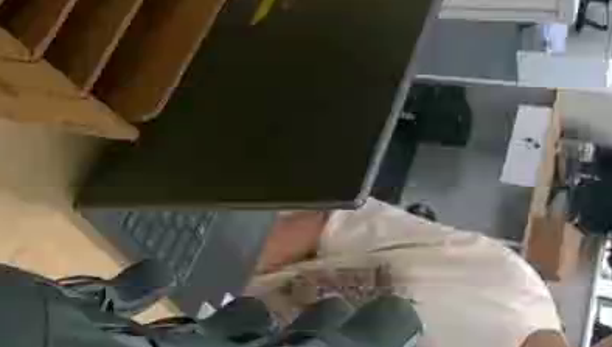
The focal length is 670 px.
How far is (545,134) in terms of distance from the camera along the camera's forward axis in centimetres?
290.8

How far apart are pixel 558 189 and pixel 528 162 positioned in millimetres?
263

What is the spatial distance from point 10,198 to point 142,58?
14.1cm

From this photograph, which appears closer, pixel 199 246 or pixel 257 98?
pixel 257 98

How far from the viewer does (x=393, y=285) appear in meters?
0.97

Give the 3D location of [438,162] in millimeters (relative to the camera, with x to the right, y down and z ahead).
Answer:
(648, -58, 3391)

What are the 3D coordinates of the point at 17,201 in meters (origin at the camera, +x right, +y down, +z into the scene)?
(-0.180, 0.017, 0.407)

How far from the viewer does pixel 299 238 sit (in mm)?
1052

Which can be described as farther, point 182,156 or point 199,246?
point 199,246

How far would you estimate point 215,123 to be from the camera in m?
0.39

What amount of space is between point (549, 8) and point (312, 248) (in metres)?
0.51

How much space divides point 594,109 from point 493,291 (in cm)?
239.3

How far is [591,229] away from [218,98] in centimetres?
293.4

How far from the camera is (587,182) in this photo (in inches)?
121.26

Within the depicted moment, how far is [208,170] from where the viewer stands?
36.8 cm

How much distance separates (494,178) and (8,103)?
305.0cm

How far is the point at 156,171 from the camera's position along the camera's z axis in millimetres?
404

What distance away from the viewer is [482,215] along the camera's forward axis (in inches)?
124.04

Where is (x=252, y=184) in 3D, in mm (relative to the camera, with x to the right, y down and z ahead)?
(-28, 5, 337)

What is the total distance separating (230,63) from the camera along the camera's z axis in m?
0.42
